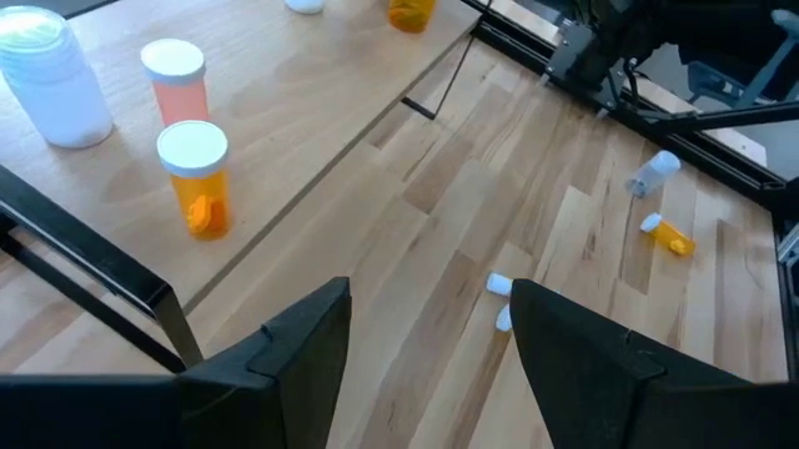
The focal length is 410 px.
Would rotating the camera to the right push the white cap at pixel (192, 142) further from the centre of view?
Yes
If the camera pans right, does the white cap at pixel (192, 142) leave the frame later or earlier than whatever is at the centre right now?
Earlier
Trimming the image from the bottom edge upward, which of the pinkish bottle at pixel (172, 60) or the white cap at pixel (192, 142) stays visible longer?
The pinkish bottle
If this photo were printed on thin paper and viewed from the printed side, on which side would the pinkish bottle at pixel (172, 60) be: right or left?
Left
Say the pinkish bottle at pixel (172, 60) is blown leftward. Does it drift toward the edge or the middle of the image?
The edge
